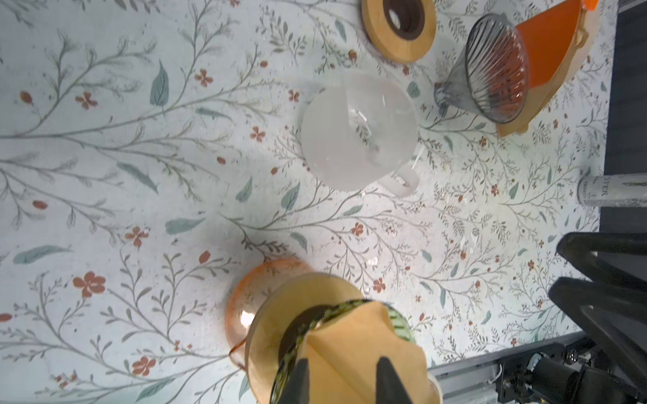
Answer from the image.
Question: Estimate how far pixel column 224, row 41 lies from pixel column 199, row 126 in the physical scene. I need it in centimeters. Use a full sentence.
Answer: The vector from pixel column 199, row 126 to pixel column 224, row 41 has a length of 7.9 cm.

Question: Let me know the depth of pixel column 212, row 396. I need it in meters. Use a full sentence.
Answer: The estimated depth of pixel column 212, row 396 from the camera is 0.264 m.

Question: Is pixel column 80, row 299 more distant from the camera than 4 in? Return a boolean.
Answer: true

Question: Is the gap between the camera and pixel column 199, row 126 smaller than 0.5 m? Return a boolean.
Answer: true

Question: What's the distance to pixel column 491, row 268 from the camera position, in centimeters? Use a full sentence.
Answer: The range from the camera to pixel column 491, row 268 is 42.5 cm.

